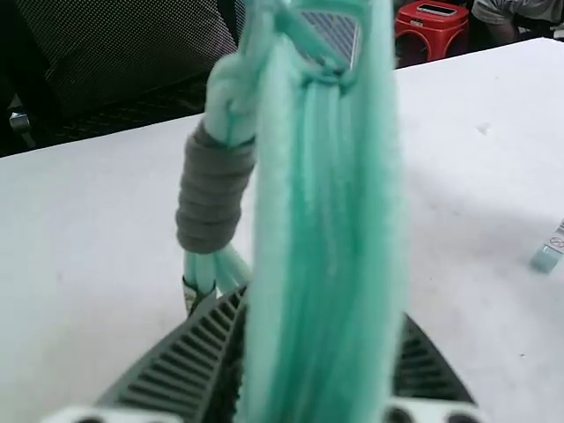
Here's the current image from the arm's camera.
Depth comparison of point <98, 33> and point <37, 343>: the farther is point <98, 33>.
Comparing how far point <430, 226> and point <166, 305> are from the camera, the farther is point <430, 226>.
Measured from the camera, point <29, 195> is 355 millimeters away.
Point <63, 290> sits 272 millimeters from the camera.
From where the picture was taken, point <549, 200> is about 313 millimeters away.
